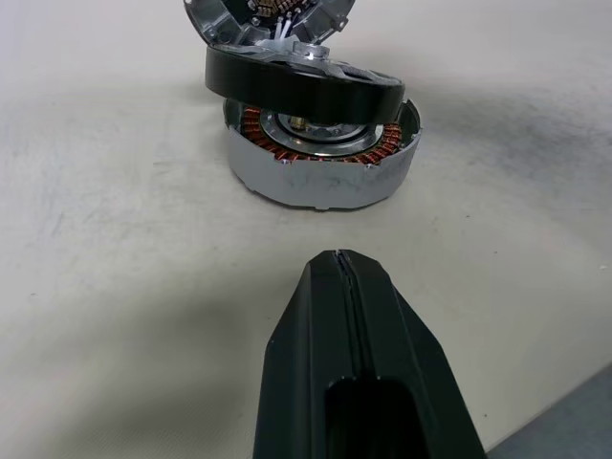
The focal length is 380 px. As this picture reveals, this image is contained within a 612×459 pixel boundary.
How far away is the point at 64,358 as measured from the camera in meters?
0.114

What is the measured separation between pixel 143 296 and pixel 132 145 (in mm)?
95

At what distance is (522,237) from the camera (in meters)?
0.166

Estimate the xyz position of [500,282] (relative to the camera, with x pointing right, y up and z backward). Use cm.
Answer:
(7.7, -2.0, -14.7)

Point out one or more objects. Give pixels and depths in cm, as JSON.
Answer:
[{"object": "motor housing", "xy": [320, 171], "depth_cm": 15.0}]

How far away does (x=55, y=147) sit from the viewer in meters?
0.186

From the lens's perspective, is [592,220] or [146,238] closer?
[146,238]

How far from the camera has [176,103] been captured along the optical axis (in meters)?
0.221

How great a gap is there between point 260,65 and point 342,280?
92 millimetres

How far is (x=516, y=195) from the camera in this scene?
18.6cm

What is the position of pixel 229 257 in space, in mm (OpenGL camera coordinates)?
(-29, -10, -146)

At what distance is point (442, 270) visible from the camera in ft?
0.492

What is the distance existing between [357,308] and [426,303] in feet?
0.255

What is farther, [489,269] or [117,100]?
[117,100]

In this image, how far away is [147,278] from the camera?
136 mm

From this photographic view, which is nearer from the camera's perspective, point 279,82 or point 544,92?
point 279,82

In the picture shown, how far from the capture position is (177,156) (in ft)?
0.615

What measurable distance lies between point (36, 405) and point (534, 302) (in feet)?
0.552
